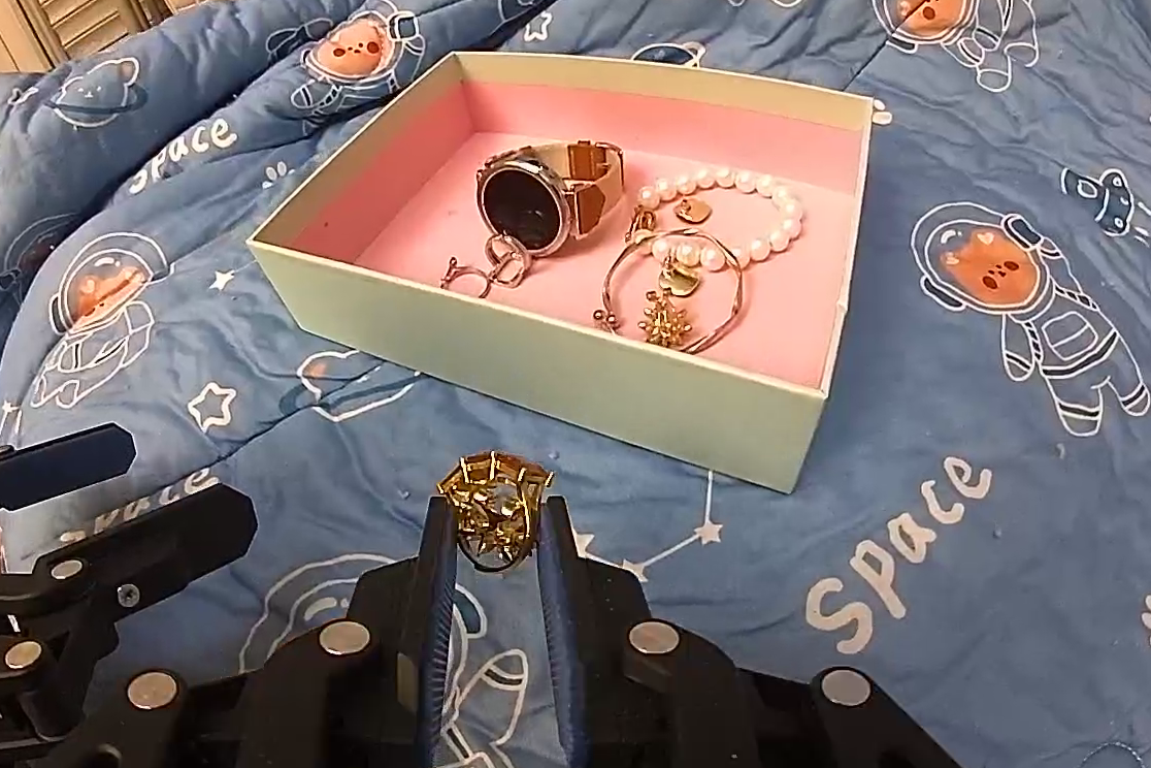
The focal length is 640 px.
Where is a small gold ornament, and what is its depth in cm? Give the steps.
Position in the image: (494, 500)
Edges: (471, 562), (503, 452)
Size in pixels = √((503 − 471)² + (562 − 452)²) = 115 px
Physical size ≈ 2.3 cm
Distance from the camera = focal length × physical size / size in pixels = 640 × 2.3 / 115 = 12.8 cm
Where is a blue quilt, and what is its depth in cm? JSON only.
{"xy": [1010, 511], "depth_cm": 13.7}
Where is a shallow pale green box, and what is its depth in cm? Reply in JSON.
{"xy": [547, 365], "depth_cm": 17.9}
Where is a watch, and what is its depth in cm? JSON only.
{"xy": [524, 200], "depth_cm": 23.8}
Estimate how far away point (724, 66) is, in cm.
30.4
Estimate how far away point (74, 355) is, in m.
0.259
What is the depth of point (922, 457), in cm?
15.8
